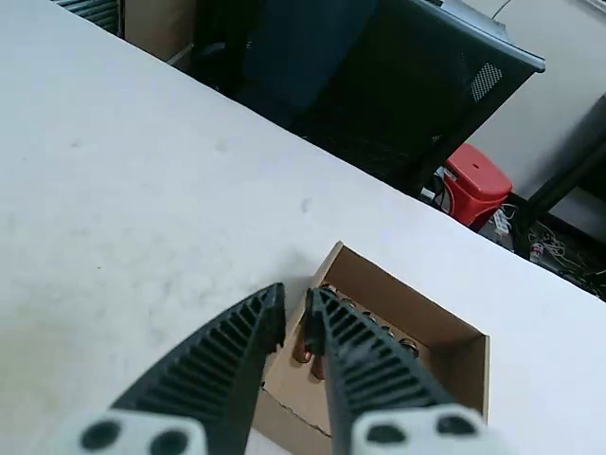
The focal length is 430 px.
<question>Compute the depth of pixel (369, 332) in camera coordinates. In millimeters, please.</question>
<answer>About 107 mm</answer>
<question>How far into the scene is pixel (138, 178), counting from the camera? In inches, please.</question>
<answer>About 15.3 in</answer>
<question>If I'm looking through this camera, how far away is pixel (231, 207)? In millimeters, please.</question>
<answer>About 412 mm</answer>
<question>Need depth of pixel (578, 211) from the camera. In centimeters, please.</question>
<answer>About 225.7 cm</answer>
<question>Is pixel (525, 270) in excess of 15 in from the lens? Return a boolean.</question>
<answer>True</answer>
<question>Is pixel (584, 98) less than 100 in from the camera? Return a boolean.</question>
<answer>True</answer>
